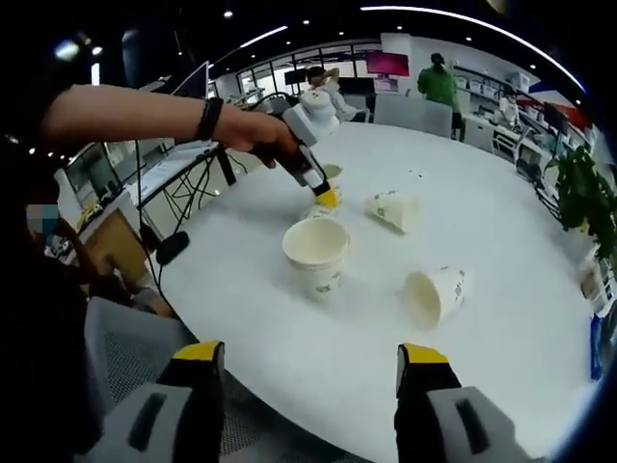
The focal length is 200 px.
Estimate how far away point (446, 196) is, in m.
0.40
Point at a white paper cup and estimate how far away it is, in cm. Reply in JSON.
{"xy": [315, 245], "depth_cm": 22.8}
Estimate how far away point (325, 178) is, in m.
0.32
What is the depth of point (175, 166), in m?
0.41
